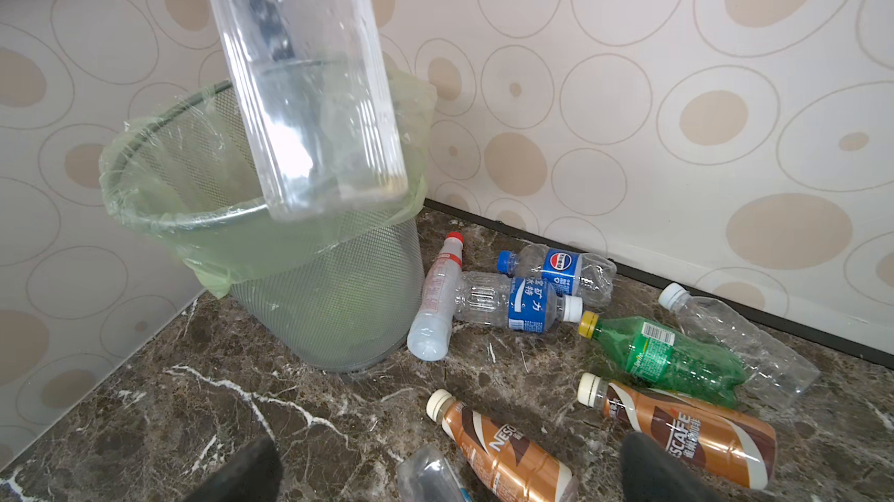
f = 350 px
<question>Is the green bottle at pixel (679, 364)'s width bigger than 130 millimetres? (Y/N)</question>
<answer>N</answer>
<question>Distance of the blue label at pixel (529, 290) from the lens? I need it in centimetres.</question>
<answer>44 centimetres</answer>
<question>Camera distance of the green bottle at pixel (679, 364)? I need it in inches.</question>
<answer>14 inches</answer>
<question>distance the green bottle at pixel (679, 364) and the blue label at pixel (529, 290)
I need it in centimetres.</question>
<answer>17 centimetres</answer>
